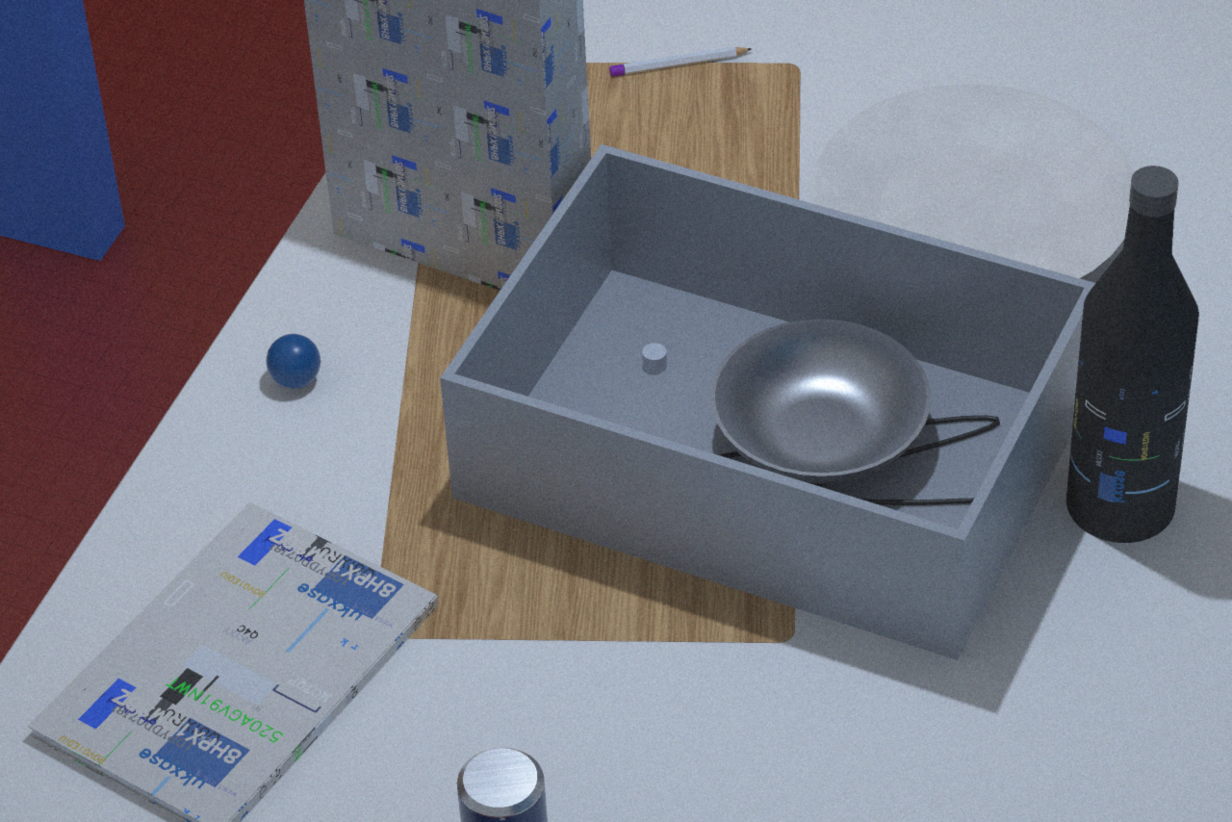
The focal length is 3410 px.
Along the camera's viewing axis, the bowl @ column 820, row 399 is 245 cm out.
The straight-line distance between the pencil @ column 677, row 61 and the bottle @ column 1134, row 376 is 62 cm.
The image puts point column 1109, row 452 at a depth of 230 cm.
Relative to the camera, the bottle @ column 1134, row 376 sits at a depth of 224 cm.
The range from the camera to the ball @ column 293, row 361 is 246 cm.
